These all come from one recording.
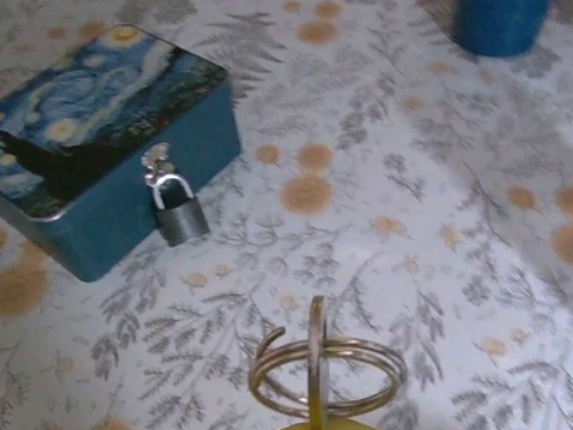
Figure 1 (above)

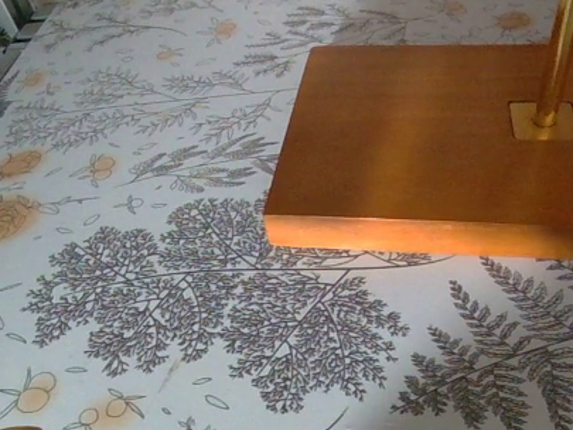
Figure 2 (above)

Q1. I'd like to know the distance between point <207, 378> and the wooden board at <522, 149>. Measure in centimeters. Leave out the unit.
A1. 14.7

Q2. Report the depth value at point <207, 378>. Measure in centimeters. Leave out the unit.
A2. 18.2

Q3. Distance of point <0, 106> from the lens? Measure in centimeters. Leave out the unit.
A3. 32.3

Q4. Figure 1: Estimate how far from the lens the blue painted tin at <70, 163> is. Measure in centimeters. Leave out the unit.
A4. 36.6

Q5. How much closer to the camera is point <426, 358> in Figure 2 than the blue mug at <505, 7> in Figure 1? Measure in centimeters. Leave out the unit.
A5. 29.5

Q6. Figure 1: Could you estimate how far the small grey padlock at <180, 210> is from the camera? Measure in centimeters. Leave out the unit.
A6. 39.4

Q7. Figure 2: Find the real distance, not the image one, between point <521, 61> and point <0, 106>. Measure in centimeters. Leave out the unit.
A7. 28.0

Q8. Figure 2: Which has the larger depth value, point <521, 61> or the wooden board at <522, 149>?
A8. point <521, 61>

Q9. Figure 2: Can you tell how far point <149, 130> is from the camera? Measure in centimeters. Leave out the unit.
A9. 28.6

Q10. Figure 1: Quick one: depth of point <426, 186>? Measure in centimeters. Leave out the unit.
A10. 42.3

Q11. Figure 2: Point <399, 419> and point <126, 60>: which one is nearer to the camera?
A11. point <399, 419>

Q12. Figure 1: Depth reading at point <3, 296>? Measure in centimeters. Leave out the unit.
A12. 39.6

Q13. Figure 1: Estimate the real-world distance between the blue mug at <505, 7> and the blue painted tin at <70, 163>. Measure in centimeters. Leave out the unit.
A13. 37.2

